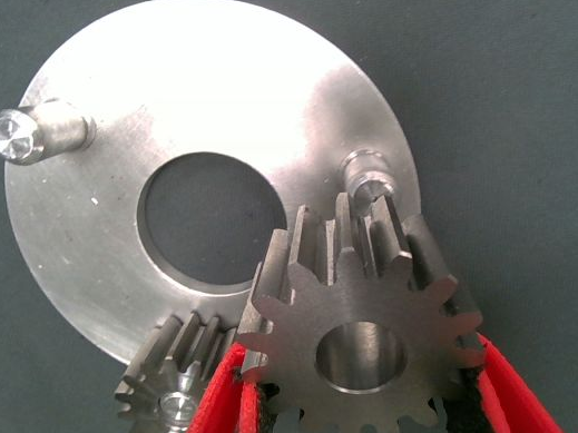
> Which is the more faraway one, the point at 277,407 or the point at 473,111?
The point at 473,111
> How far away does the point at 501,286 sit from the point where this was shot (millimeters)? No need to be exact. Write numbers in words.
One hundred forty-eight millimetres
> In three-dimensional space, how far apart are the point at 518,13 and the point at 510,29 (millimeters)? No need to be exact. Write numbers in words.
Four millimetres
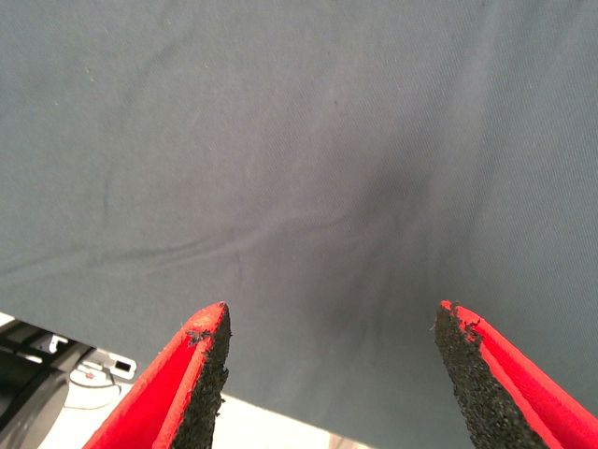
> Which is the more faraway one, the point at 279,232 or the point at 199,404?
The point at 279,232
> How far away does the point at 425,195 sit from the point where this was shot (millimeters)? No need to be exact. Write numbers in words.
One hundred ninety-one millimetres
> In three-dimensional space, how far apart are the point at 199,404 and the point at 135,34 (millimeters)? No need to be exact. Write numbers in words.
One hundred sixty-six millimetres
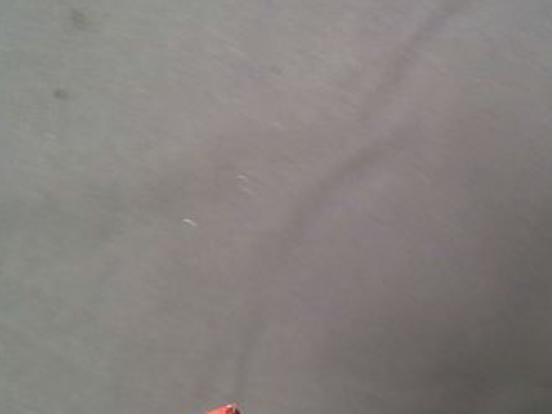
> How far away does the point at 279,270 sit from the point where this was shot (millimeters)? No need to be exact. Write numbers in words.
Two hundred fourteen millimetres
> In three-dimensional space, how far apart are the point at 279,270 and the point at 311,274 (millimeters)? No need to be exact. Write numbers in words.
Eleven millimetres
